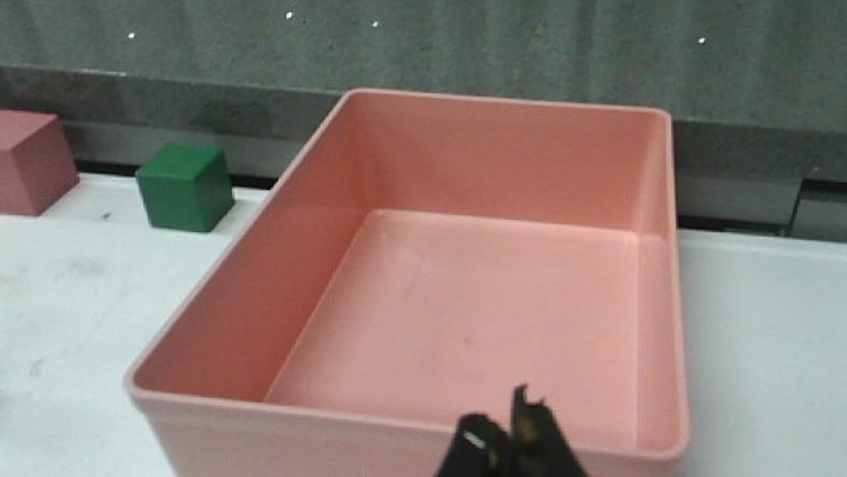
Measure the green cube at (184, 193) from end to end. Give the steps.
True size: about 6.6 cm
Opposite edges: (184, 145), (184, 229)
Size in pixels = 229 - 145 = 84 px
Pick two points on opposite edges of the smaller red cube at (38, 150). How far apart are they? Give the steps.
True size: about 8.0 cm
Opposite edges: (38, 114), (38, 214)
Size in pixels = 214 - 114 = 100 px
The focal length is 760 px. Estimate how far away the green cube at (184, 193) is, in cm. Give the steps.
Distance from the camera = focal length * true size / size in pixels = 760 * 6.6 / 84 = 59.7 cm
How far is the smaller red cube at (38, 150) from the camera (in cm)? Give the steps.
Distance from the camera = focal length * true size / size in pixels = 760 * 8.0 / 100 = 60.8 cm
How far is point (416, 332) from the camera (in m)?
0.502
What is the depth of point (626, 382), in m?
0.469
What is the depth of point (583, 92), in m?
0.592
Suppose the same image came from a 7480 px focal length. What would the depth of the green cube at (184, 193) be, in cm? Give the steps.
Distance from the camera = focal length * true size / size in pixels = 7480 * 6.6 / 84 = 587.7 cm
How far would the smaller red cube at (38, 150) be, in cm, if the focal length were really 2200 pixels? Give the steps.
Distance from the camera = focal length * true size / size in pixels = 2200 * 8.0 / 100 = 176.0 cm
